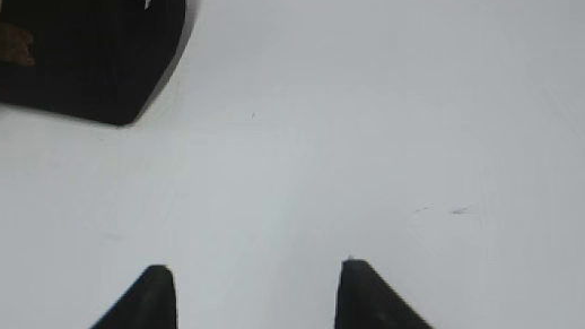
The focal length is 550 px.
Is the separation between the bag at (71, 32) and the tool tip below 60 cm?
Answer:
Yes.
